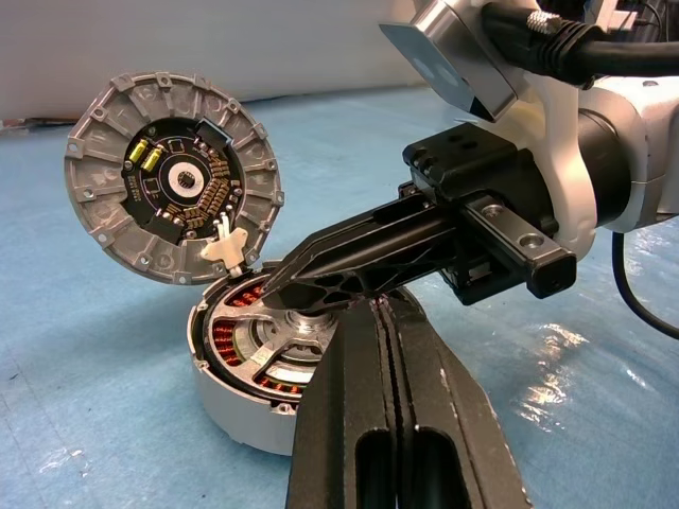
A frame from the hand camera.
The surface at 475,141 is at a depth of 147 mm.
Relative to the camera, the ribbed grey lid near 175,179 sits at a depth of 181 mm.
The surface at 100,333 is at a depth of 198 mm.
